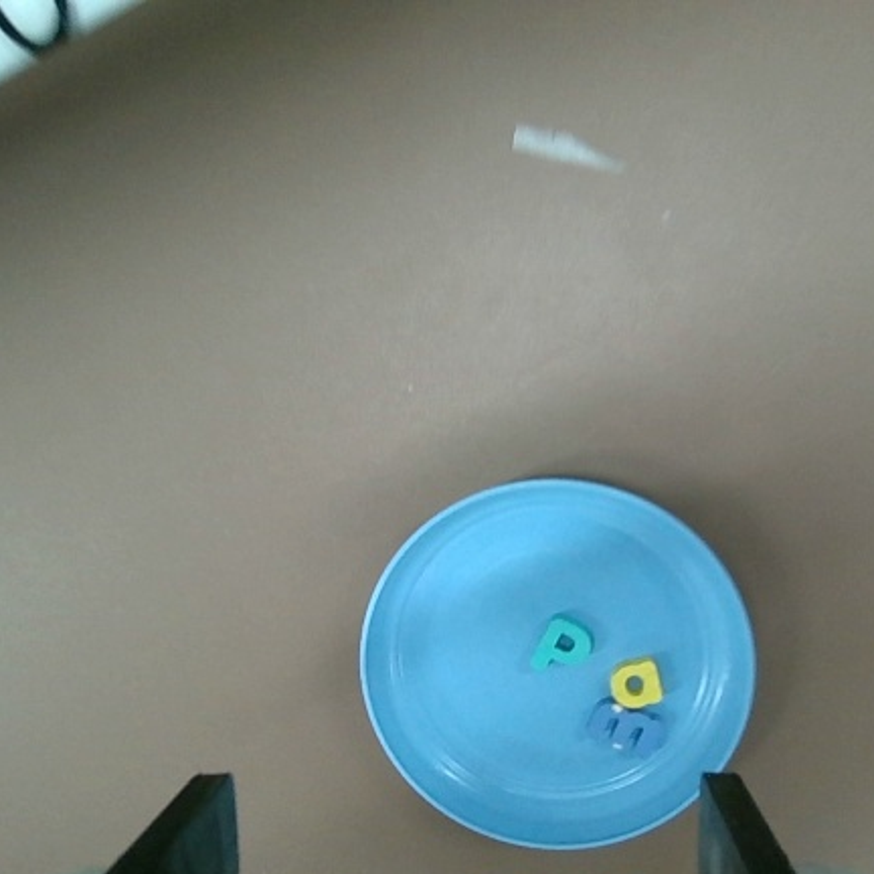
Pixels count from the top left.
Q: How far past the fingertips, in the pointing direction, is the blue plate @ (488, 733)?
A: ~9.8 inches.
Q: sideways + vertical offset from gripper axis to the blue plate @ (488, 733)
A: Left by 0.3 inches, then down by 3.5 inches.
